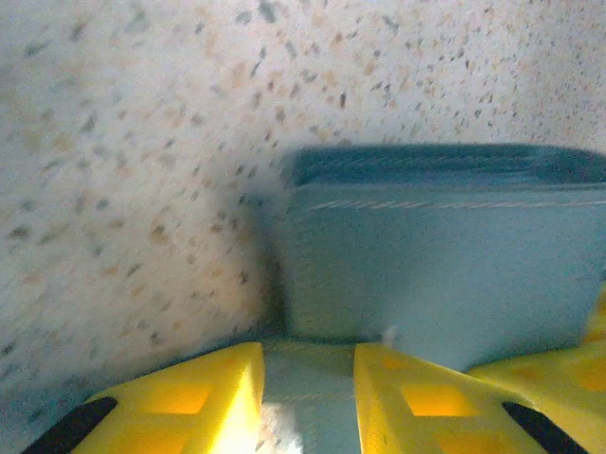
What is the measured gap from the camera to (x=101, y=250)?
0.07m

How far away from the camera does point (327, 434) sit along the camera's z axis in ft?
0.35

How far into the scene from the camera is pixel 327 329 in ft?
0.30

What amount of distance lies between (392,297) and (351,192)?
2.9 centimetres

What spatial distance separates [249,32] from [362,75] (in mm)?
35

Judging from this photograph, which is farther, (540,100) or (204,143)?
(540,100)

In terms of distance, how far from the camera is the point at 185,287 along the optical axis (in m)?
0.08

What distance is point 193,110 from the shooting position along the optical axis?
7.4 cm

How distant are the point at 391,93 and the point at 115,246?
0.08 metres

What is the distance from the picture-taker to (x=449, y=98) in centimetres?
12.6

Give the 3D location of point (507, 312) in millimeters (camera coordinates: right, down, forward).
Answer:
(51, 21, 91)

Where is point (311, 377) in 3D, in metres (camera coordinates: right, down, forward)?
(0.002, 0.040, 0.098)

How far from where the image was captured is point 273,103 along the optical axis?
0.277 feet

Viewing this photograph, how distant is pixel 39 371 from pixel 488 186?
0.10m

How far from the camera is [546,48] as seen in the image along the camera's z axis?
0.528 feet

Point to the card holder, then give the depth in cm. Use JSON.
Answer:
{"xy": [444, 256], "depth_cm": 8.3}

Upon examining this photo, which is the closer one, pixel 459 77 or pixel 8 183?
pixel 8 183
